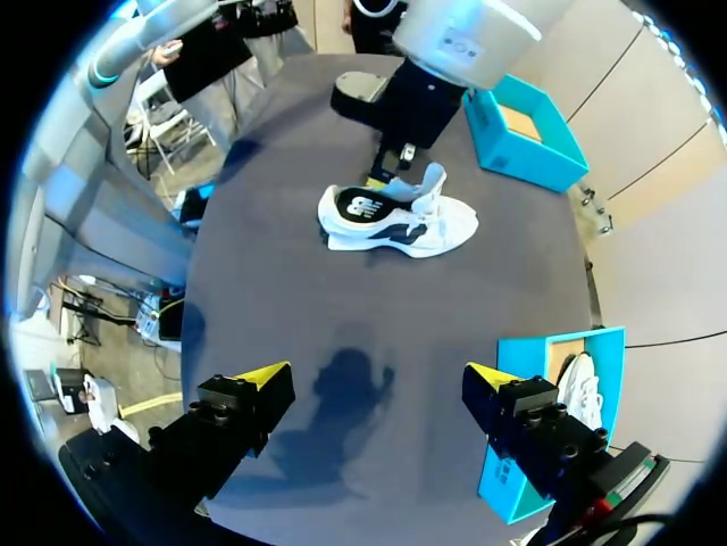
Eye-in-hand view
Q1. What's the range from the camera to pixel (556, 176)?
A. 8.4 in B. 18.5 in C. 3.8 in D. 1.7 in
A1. B.

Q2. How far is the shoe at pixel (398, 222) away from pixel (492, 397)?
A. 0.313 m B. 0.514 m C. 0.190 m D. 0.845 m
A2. A.

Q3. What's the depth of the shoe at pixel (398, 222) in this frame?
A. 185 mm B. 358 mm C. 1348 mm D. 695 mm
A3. B.

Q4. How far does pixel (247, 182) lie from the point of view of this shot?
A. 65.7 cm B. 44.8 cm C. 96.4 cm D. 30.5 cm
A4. B.

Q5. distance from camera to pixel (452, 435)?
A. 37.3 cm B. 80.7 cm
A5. A.

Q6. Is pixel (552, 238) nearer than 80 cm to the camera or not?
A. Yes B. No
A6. A.

